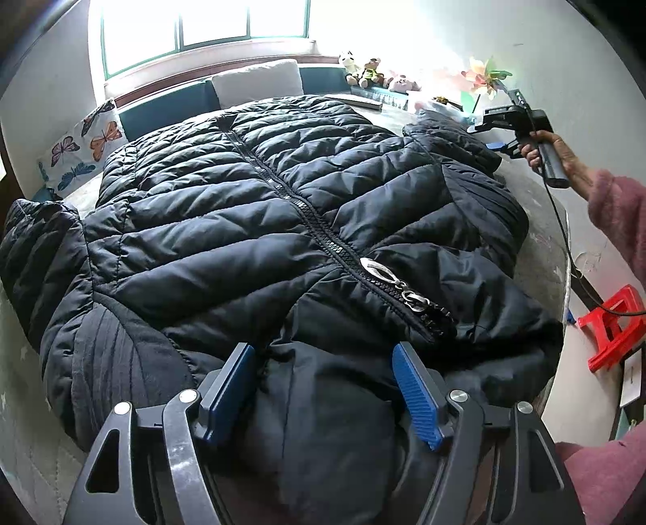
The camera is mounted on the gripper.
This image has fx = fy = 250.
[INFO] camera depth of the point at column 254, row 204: 18 centimetres
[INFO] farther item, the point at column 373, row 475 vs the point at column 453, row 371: the point at column 453, row 371
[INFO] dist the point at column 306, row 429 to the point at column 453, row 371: 9 centimetres
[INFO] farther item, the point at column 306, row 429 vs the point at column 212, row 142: the point at column 212, row 142
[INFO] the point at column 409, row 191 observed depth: 18 centimetres
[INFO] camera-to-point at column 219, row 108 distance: 121 centimetres
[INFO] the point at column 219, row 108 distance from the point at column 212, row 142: 143 centimetres
